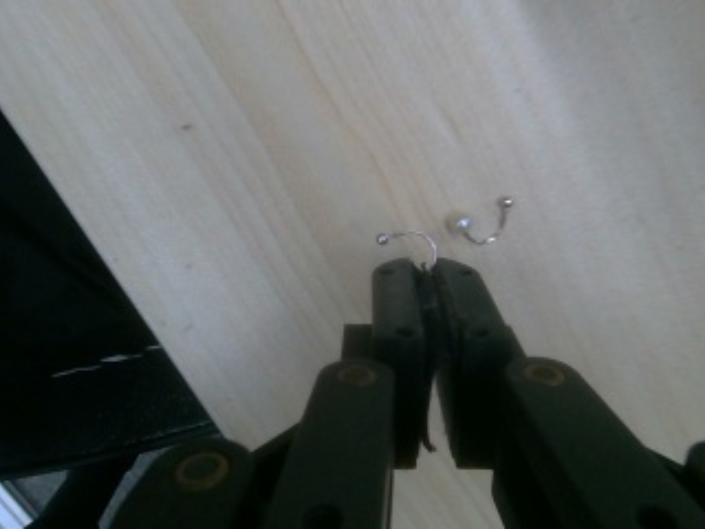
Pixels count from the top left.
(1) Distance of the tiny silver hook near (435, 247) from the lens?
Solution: 4.8 in
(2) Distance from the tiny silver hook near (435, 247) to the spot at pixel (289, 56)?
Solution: 2.3 in
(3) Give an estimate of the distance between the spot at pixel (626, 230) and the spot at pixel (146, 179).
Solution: 4.8 in
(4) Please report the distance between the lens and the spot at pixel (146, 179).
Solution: 4.8 in
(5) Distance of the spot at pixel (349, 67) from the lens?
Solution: 4.4 in
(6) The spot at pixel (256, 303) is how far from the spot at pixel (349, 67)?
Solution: 2.5 in
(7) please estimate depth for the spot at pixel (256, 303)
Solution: 5.1 in
